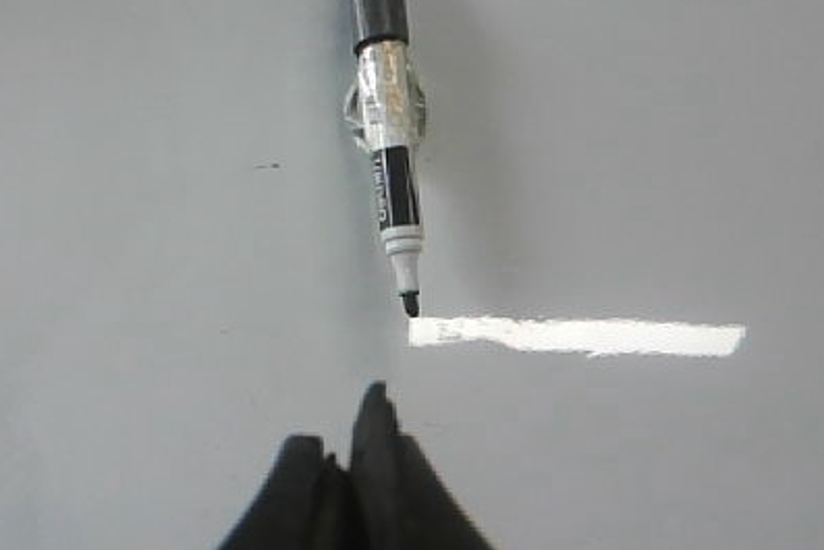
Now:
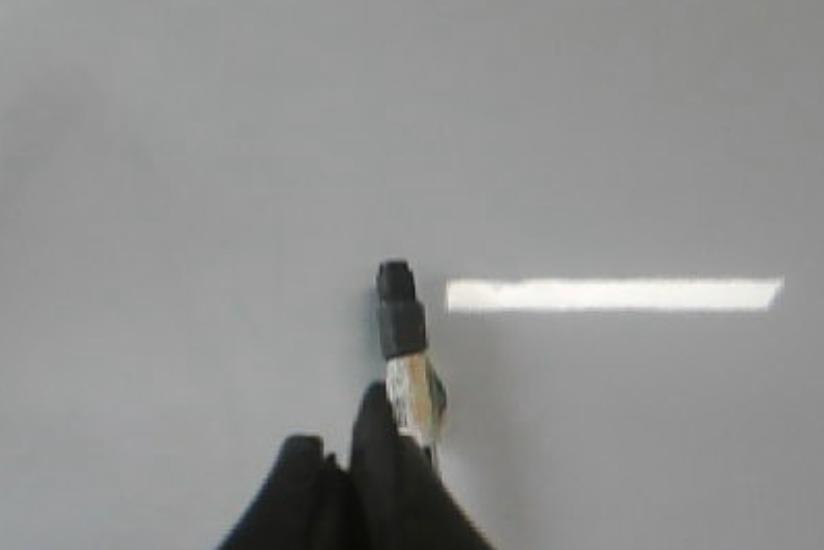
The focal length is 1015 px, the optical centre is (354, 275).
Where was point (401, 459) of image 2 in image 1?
on the gripper
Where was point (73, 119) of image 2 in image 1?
out of view
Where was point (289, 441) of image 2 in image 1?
on the gripper
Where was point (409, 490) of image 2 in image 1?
on the gripper
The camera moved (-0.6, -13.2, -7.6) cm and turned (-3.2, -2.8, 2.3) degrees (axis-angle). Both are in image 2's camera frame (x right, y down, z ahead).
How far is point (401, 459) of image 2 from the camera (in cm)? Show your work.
Same point in image 1: it moves with the camera, so can't triangulate
Depth ≈ 10.8 cm
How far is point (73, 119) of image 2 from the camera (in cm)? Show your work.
Same point in image 1: out of view, so can't triangulate
Depth ≈ 46.1 cm
